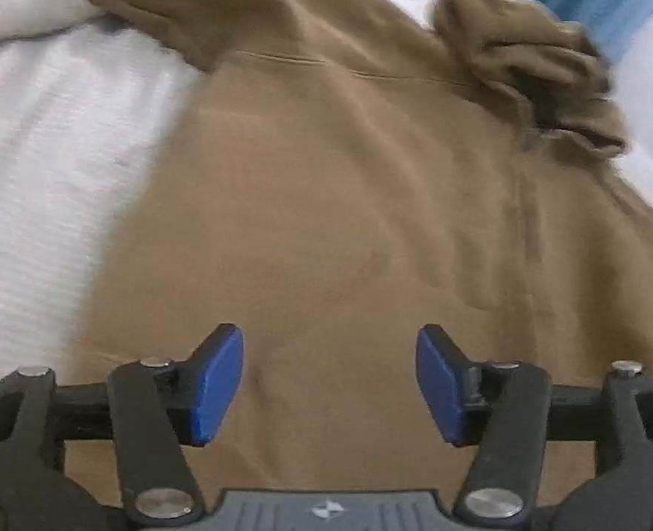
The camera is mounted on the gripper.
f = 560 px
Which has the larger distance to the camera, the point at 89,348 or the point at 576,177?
The point at 576,177.

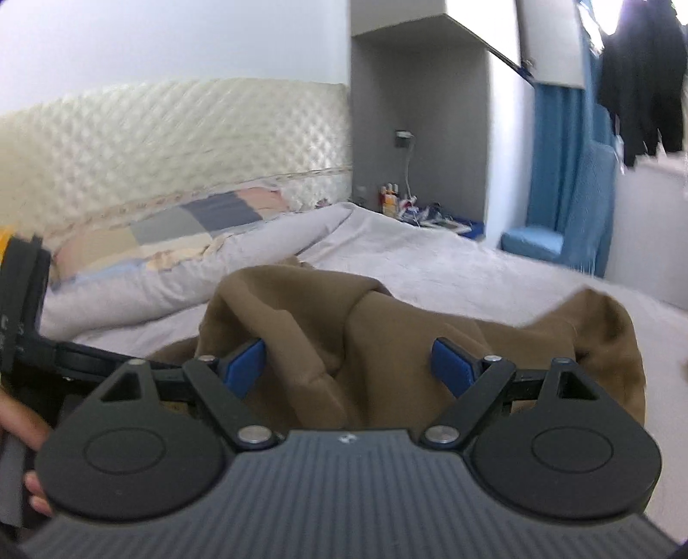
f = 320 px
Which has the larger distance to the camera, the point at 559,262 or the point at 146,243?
The point at 559,262.

